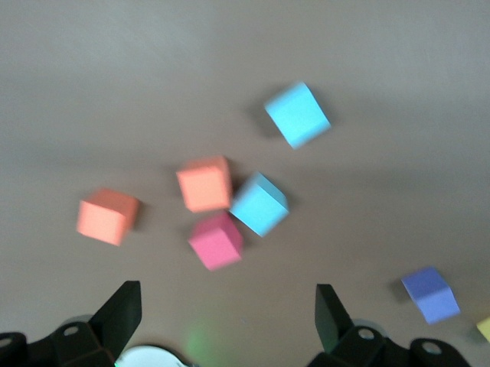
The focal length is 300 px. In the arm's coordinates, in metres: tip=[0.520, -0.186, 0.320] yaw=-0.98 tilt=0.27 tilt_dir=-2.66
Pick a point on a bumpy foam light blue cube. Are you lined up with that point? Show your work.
Bumpy foam light blue cube: pixel (259, 206)
Going straight down, the gripper lands at: (246, 153)
Offset right in the picture: about 0.020 m
Offset up in the picture: about -0.066 m
Picture right, in the arm's axes = (cos(yaw), sin(yaw)) = (cos(-0.98), sin(-0.98)) = (0.557, -0.830)
Picture up, in the arm's axes = (-sin(yaw), cos(yaw)) = (0.830, 0.557)
Move = offset right * picture right + offset up * picture up = 0.020 * (0.557, -0.830) + (-0.066) * (0.830, 0.557) = (-0.044, -0.053) m
Target = tip + move = (0.520, -0.186) + (-0.044, -0.053) = (0.476, -0.239) m
Length of the move = sqrt((-0.044)^2 + (-0.053)^2) = 0.069 m
Lined up (within 0.02 m)? 0.069 >= 0.02, so no
